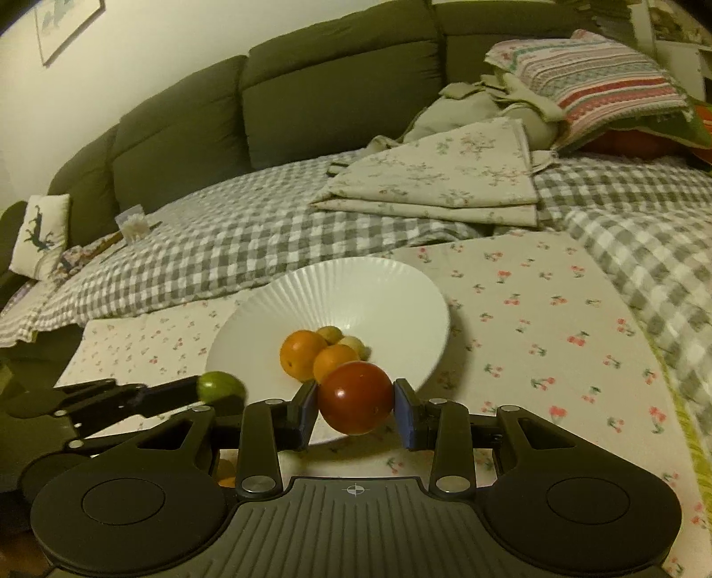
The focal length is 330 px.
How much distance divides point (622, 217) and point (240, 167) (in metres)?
0.943

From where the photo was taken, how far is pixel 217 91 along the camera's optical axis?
80.9 cm

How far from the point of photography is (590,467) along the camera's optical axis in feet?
0.173

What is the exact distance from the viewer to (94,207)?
37.37 inches

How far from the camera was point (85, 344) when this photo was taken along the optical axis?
0.462 meters

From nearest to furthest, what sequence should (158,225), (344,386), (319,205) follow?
(344,386)
(319,205)
(158,225)

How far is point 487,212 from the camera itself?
0.362 metres

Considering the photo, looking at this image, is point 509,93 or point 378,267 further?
point 509,93

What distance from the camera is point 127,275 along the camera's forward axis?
487mm

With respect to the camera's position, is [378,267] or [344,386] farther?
[378,267]

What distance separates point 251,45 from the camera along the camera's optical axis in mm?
839

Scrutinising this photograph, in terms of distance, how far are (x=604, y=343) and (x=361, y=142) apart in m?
0.744

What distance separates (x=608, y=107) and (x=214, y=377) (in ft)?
1.952

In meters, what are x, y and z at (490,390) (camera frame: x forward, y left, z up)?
(0.227, -0.098, -0.061)

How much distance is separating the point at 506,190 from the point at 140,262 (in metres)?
0.586

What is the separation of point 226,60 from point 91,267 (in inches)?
31.33

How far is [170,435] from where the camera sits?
0.072m

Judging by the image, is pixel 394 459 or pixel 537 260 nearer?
pixel 394 459

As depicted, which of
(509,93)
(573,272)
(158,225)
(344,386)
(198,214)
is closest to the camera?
(344,386)

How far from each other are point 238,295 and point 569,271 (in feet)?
1.285

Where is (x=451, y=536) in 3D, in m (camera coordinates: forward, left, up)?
(0.043, -0.015, -0.037)

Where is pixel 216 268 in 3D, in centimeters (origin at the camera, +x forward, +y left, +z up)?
(44.1, 20.0, 5.6)

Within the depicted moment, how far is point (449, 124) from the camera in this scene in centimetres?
52.6
